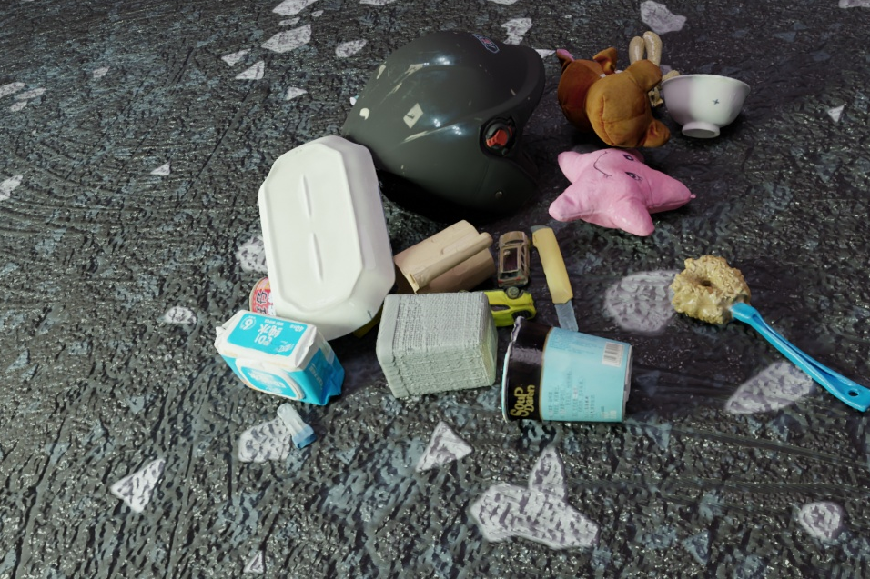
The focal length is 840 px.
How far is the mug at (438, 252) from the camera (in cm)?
98.7
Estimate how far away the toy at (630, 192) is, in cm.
105.1
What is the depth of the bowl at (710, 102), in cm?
112.4
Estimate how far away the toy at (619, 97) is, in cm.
112.3
